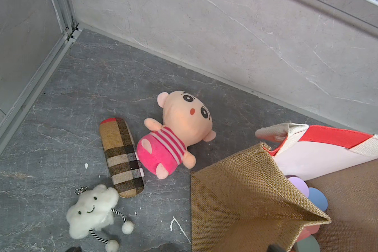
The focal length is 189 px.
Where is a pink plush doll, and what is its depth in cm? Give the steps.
Location: (176, 131)
Opposite edges: (147, 169), (199, 99)
Span in the image = √((199 − 147)² + (169 − 99)²) = 87 px
Physical span ≈ 17.1 cm
Distance = focal length × physical span / span in the image = 189 × 17.1 / 87 = 37.1 cm
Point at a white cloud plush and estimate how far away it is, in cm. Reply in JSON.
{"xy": [91, 211], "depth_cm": 32.1}
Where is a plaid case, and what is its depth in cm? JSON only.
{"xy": [122, 158], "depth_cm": 36.8}
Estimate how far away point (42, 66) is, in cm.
45.2
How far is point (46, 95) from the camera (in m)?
0.43
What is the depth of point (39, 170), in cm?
36.8
